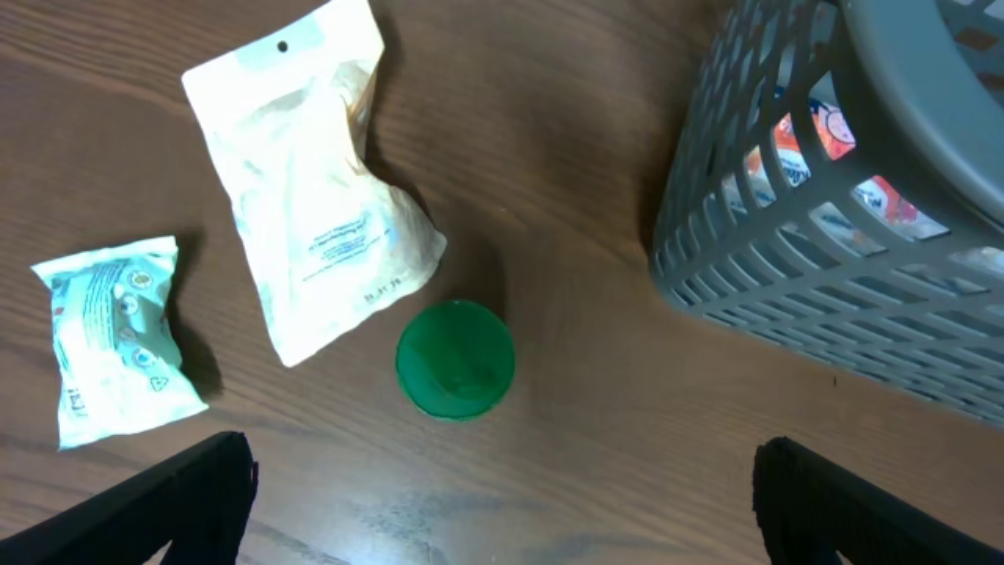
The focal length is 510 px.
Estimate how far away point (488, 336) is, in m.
0.280
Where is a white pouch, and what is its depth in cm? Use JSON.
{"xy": [342, 242], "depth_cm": 32.9}
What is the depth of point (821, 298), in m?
0.223
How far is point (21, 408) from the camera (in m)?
0.321
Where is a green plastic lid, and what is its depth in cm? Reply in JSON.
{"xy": [455, 346], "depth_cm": 27.7}
